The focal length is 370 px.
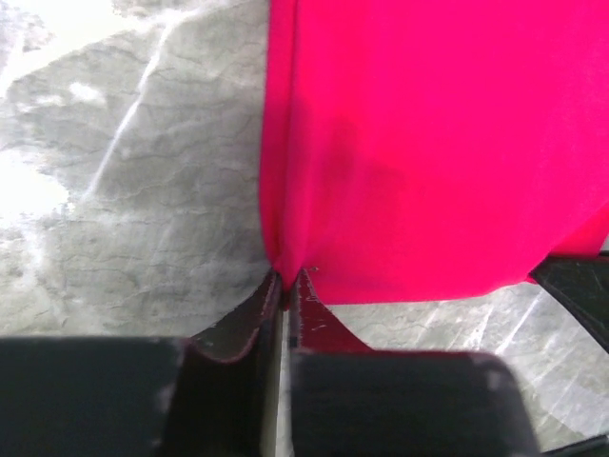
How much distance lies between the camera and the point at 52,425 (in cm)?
3.0

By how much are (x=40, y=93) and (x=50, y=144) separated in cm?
1.4

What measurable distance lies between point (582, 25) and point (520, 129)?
1.94 inches

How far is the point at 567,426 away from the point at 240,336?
0.401m

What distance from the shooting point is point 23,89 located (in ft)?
0.326

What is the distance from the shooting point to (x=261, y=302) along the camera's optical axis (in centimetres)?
10.4

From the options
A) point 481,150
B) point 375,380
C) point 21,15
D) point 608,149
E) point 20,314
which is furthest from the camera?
point 608,149

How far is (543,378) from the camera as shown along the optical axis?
0.949ft

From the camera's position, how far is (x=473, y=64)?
15.0 centimetres

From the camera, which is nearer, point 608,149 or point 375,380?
point 375,380

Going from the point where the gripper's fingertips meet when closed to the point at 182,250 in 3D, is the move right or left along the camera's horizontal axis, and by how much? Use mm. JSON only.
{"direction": "left", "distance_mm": 37}

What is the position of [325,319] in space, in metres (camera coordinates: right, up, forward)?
(0.006, -0.022, 0.092)

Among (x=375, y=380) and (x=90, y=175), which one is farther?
(x=90, y=175)

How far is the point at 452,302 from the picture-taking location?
0.682 feet

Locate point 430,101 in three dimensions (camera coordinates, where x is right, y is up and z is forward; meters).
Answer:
(0.052, 0.053, 0.151)

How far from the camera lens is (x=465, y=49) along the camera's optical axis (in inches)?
5.75

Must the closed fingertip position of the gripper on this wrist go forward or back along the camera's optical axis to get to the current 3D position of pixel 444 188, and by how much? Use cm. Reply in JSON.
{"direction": "forward", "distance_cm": 2.1}

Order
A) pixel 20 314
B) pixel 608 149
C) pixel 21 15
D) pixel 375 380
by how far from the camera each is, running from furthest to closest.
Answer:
pixel 608 149 → pixel 20 314 → pixel 21 15 → pixel 375 380

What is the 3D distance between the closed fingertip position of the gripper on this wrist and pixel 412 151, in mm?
73

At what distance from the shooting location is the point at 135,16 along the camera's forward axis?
0.343ft

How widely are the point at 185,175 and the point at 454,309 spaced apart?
0.165 metres

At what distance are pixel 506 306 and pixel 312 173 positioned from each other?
17.0 cm

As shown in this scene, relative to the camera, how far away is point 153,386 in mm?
32

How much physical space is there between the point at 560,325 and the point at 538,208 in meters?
0.132

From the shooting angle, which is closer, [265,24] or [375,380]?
[375,380]

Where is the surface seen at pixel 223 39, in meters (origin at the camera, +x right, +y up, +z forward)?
(-0.025, 0.060, 0.116)

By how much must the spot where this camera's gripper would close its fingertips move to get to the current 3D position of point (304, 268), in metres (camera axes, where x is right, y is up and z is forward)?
(0.006, 0.003, 0.002)
